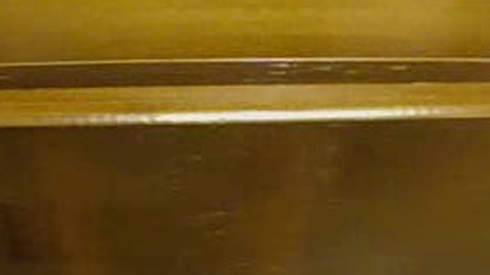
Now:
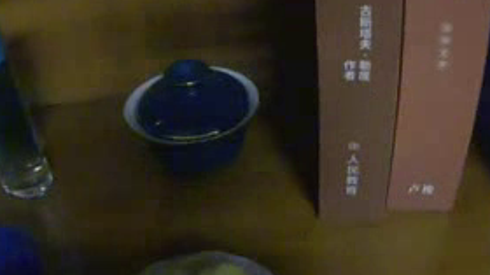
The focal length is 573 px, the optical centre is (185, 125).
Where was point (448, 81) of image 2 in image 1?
out of view
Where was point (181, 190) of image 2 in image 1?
out of view
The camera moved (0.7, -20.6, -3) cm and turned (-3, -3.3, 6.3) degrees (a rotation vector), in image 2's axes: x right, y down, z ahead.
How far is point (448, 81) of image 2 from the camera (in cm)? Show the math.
Match in image 1: out of view, so can't triangulate
Depth ≈ 23.4 cm
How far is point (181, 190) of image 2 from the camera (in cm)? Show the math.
Match in image 1: out of view, so can't triangulate
Depth ≈ 33.4 cm
